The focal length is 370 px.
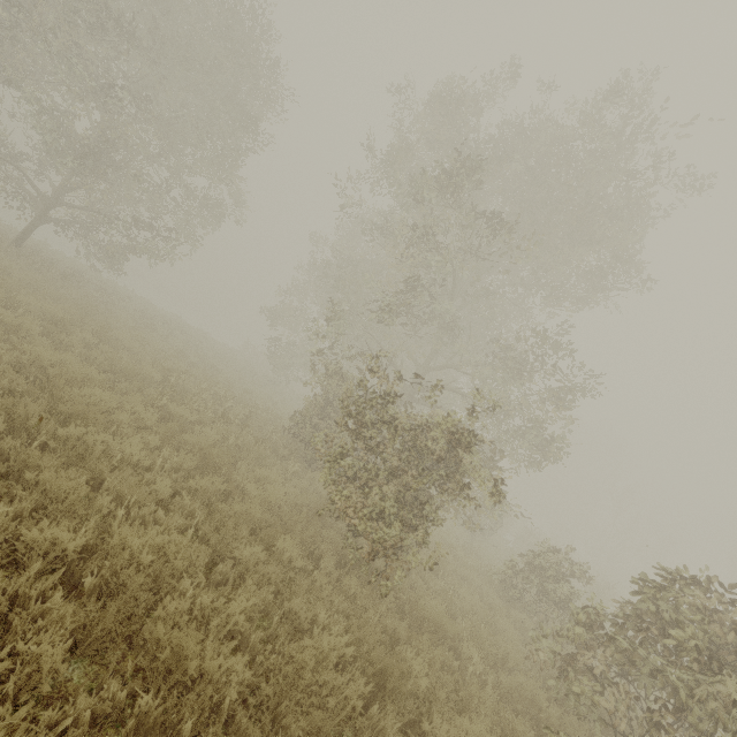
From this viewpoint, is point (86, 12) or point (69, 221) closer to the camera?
point (86, 12)

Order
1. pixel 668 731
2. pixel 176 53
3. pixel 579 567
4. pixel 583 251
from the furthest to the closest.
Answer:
pixel 176 53
pixel 583 251
pixel 579 567
pixel 668 731

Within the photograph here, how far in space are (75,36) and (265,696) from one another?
17.2 m

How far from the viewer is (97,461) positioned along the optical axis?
512cm

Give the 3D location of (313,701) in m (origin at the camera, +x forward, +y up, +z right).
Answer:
(3.56, -3.22, -0.53)

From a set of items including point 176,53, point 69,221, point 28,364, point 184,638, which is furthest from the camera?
point 69,221

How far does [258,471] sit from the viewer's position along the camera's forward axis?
791cm

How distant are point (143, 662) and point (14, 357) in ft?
22.3

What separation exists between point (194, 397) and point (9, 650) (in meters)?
8.13

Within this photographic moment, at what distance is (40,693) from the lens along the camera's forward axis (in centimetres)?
248

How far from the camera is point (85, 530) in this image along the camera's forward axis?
13.1 ft

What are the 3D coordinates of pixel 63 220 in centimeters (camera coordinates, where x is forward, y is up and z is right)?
(1689, 678, -1396)

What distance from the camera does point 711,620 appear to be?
5391 mm

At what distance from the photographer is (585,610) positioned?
6473mm

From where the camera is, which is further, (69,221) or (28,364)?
(69,221)

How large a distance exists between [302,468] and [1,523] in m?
7.95

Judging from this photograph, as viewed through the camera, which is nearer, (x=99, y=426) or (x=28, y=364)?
(x=99, y=426)

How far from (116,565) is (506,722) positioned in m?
5.24

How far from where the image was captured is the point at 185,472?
264 inches

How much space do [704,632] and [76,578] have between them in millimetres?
7817

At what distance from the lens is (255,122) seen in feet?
50.6

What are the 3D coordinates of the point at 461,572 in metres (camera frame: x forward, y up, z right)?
(10.56, -5.86, 2.66)

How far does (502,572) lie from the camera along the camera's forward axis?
1086cm
